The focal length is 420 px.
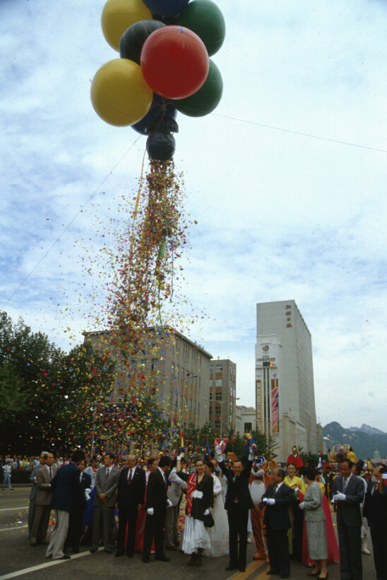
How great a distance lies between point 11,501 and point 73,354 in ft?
48.2

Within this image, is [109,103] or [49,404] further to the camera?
[49,404]

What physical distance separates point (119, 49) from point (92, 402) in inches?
329

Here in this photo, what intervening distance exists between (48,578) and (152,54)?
6.72 m

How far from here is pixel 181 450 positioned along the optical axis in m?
9.11

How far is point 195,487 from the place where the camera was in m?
6.89

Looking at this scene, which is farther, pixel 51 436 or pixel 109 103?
pixel 51 436

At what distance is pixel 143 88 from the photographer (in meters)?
6.11

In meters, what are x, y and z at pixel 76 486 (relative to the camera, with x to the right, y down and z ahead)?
(-1.92, 3.23, 6.92)

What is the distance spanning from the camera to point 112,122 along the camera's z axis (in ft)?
20.9

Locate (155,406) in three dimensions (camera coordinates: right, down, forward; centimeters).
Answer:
(-92, 277, 1005)

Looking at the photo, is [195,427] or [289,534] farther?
[195,427]

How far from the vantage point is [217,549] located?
7.23m

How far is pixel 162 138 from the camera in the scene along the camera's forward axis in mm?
6730

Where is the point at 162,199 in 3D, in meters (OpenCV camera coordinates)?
(-0.57, -1.68, 7.86)

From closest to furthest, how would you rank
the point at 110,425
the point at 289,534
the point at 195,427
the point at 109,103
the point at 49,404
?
the point at 109,103, the point at 289,534, the point at 110,425, the point at 49,404, the point at 195,427

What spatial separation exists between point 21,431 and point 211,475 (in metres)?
25.8

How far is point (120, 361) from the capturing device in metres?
9.83

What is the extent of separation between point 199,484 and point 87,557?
1998mm

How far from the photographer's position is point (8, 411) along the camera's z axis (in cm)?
2433

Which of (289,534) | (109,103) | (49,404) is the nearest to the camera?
(109,103)

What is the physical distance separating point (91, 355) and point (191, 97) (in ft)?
31.2

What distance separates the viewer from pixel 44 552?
259 inches
